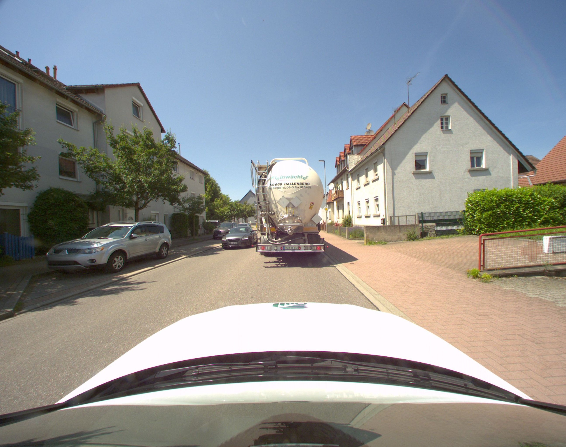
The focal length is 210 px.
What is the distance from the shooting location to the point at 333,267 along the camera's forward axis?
6.93 meters

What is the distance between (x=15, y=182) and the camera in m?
5.14

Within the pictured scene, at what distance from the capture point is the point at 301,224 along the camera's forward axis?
6869mm

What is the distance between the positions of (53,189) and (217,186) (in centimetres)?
4472

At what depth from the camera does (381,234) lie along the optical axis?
12.0 meters

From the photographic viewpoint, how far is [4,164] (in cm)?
502

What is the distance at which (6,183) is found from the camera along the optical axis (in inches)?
195

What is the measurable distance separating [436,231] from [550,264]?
7617mm

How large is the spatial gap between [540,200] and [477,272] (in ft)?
32.3

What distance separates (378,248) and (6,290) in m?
11.9

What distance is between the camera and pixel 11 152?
5304 mm

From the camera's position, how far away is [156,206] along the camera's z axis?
58.1ft

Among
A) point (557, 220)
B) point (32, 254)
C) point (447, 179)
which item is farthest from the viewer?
point (447, 179)

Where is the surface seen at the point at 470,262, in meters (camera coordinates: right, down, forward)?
(5.30, 1.13, 6.11)

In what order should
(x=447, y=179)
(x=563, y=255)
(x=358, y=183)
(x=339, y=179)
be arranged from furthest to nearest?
(x=339, y=179) → (x=358, y=183) → (x=447, y=179) → (x=563, y=255)

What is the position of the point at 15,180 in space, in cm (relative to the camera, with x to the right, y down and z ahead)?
(-661, -101, 516)

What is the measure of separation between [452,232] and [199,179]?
27076mm

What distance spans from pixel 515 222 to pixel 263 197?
12127 mm

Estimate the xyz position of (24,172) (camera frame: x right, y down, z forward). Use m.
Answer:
(-7.40, -1.39, 5.96)

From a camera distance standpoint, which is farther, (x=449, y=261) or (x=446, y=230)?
(x=446, y=230)

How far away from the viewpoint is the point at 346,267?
6832 mm

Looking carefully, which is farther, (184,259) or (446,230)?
(446,230)
